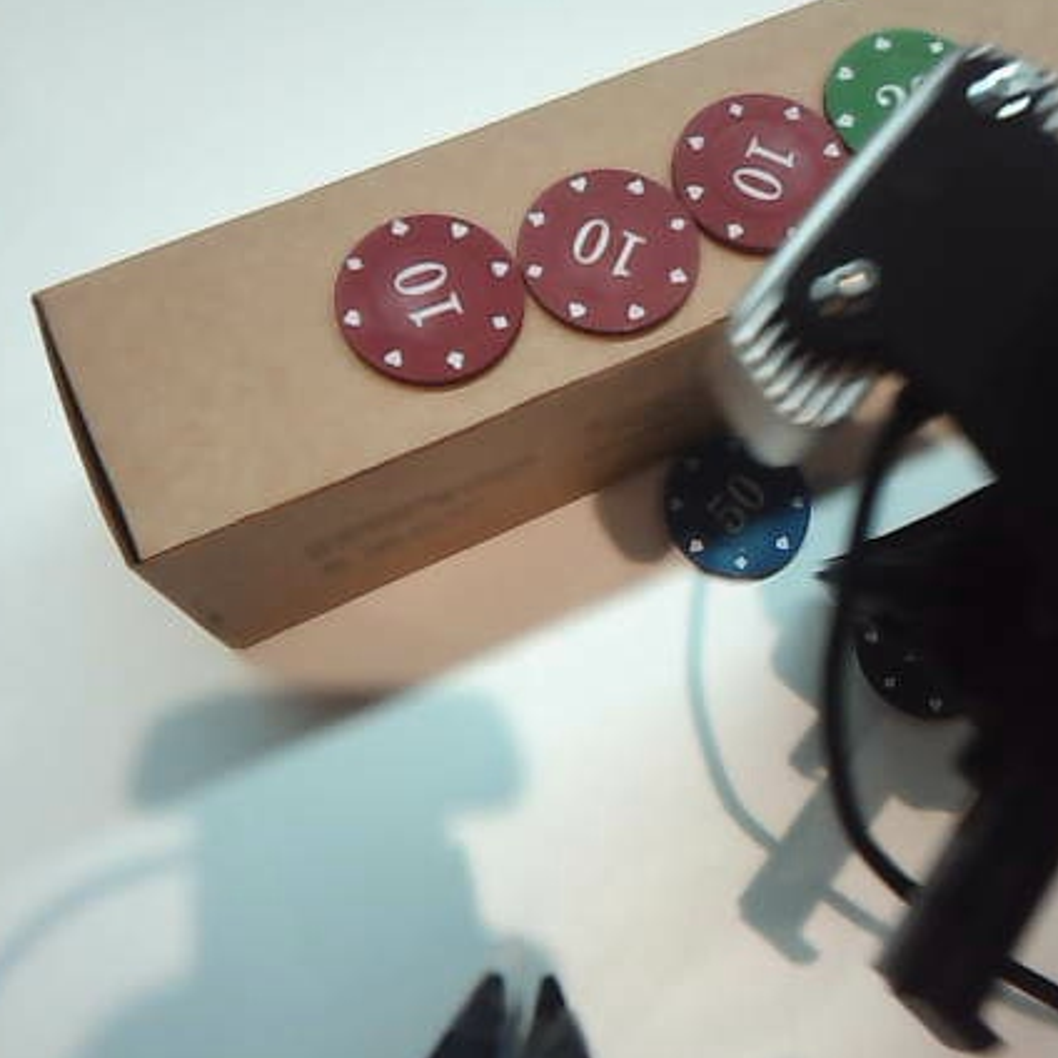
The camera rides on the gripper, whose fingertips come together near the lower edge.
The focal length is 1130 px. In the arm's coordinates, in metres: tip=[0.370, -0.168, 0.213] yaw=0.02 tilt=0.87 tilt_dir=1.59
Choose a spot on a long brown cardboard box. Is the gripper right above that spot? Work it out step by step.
Long brown cardboard box: pixel (280, 415)
Spot straight below the gripper: (572, 1006)
Gap right in the picture ~ -0.061 m
Gap up in the picture ~ 0.109 m
Picture right, in the arm's axes = (cos(yaw), sin(yaw)) = (cos(0.02), sin(0.02)) = (1.000, 0.020)
Picture up, in the arm's axes = (-sin(yaw), cos(yaw)) = (-0.020, 1.000)
Move = gap right * picture right + gap up * picture up = -0.061 * (1.000, 0.020) + 0.109 * (-0.020, 1.000) = (-0.063, 0.108) m
Target = tip + move = (0.370, -0.168) + (-0.063, 0.108) = (0.307, -0.060) m
Distance to move = sqrt((-0.063)**2 + 0.108**2) = 0.125 m
Lined up (within 0.02 m)? 0.125 >= 0.02, so no
